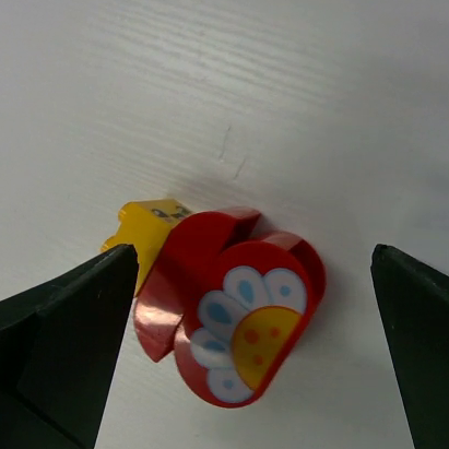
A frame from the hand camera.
Seen from the camera, which direction should I sweep my arm to get from the red flower-print brick at (245, 332) over to the small yellow brick at (144, 231): right or left?
left
After a quarter turn counterclockwise, is the red flower-print brick at (245, 332) below or above the small yellow brick at (144, 231)?
above
